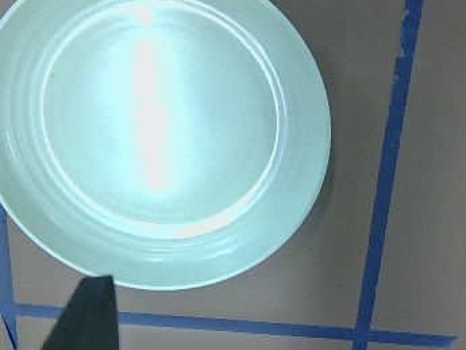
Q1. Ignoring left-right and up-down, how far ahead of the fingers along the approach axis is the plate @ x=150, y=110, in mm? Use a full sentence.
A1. The gripper's remaining advance to be level with the plate @ x=150, y=110 is 209 millimeters.

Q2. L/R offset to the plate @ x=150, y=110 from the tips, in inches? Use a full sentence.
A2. The side-to-side move that centers the gripper on the plate @ x=150, y=110 is 3.1 inches to the left.

